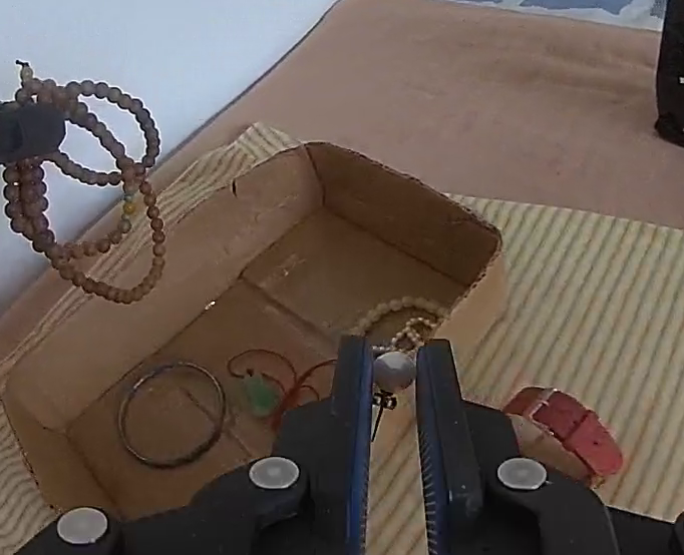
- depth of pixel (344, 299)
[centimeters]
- About 38.2 cm.
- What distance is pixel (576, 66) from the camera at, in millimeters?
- About 509 mm.
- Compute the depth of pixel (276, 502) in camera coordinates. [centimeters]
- About 7.4 cm.
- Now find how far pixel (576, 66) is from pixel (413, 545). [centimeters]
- About 43.3 cm.
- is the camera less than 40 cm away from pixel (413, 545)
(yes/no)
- Yes.
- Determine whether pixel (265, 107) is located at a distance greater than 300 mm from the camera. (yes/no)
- Yes.
